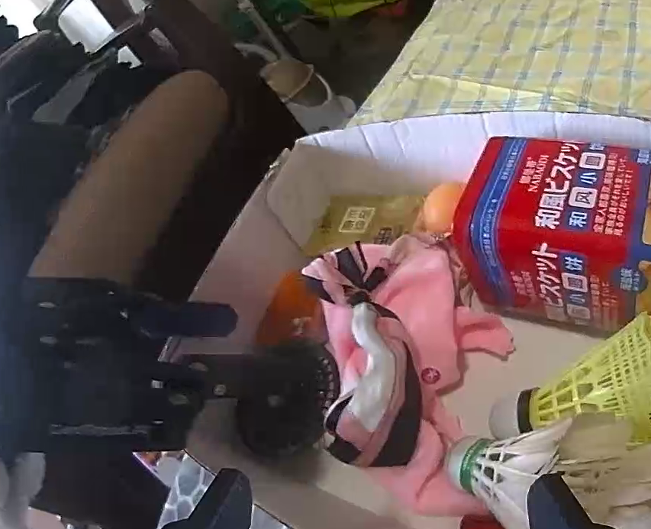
distance from camera to the spot at pixel (594, 199): 6.2 in
the spot at pixel (474, 295) depth value: 9.1 in
camera depth of the spot at pixel (572, 369): 6.3 in
distance between the spot at pixel (572, 369) and the spot at pixel (594, 199): 2.6 in
nearer the camera, the spot at pixel (648, 475) or the spot at pixel (392, 275): the spot at pixel (648, 475)
farther target (the spot at pixel (517, 249), the spot at pixel (578, 87)): the spot at pixel (578, 87)
distance the spot at pixel (517, 249) to the spot at pixel (648, 475): 3.9 in
